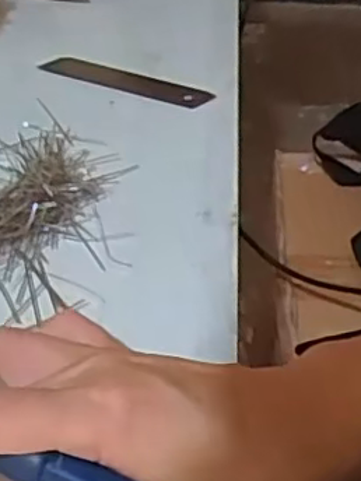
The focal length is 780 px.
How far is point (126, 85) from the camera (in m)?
0.46
